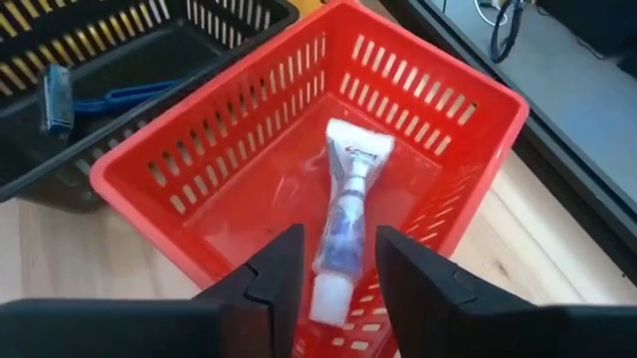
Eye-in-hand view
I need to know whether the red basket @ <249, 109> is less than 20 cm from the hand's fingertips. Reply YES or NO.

YES

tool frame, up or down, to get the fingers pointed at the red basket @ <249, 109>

up

